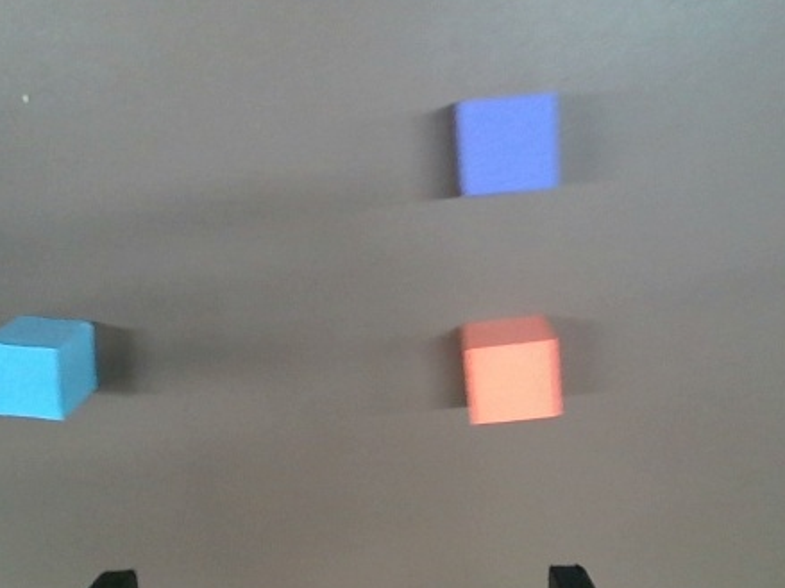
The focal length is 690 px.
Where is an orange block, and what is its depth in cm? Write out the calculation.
Location: (510, 369)
Edges: (507, 318), (517, 421)
Apparent span = sqrt((517 - 507)**2 + (421 - 318)**2) = 103 px
Physical span ~ 8.0 cm
Distance = focal length * physical span / apparent span = 690 * 8.0 / 103 = 53.6 cm
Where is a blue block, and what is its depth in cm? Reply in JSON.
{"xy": [38, 369], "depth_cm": 50.6}
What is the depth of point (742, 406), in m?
0.56
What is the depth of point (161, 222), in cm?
53.2
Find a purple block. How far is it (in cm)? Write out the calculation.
Location: (506, 143)
Edges: (455, 149), (559, 140)
Apparent span = sqrt((559 - 455)**2 + (149 - 140)**2) = 104 px
Physical span ~ 6.6 cm
Distance = focal length * physical span / apparent span = 690 * 6.6 / 104 = 43.8 cm
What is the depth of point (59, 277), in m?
0.55
